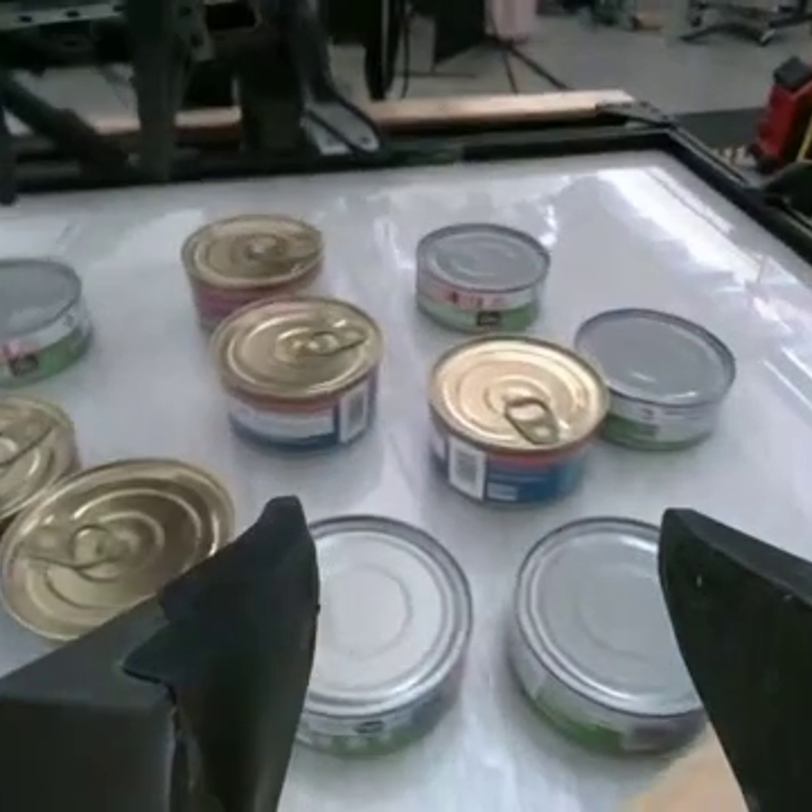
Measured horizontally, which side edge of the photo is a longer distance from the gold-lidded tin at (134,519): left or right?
right

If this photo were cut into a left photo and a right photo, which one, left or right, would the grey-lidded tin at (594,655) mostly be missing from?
left

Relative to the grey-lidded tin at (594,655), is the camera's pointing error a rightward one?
no

